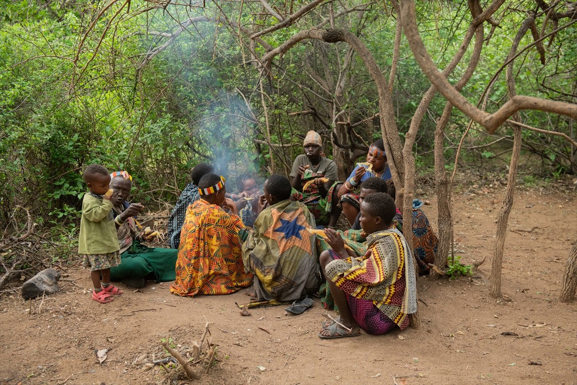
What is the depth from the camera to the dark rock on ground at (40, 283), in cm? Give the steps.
Edges: (22, 287), (59, 278)
True size across the view: about 35.8 cm
Size in the image = sqrt((59 - 22)^2 + (287 - 278)^2) = 38 px
Focal length: about 470 px
Depth = focal length * true size / size in the image = 470 * 35.8 / 38 = 442.8 cm
